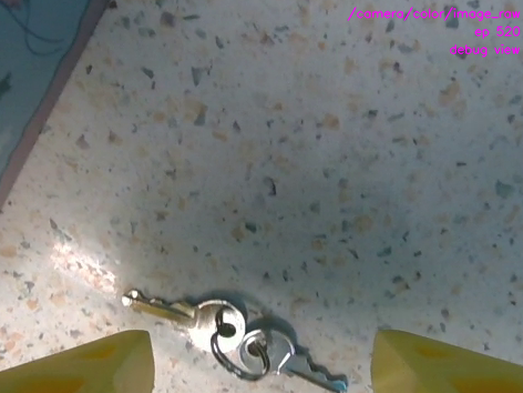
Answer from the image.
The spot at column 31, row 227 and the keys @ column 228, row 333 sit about 5.4 cm from each other.
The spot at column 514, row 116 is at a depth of 9.5 cm.
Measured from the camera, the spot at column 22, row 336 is 10.9 cm away.
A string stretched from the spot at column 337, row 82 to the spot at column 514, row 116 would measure 4.0 cm.
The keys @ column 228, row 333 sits 10.8 cm from the camera.
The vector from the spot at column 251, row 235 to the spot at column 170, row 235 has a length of 1.9 cm.
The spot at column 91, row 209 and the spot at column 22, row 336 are 4.0 cm apart.
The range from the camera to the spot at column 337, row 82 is 9.3 cm.
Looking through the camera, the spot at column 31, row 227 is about 10.1 cm away.
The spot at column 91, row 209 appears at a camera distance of 10.0 cm.
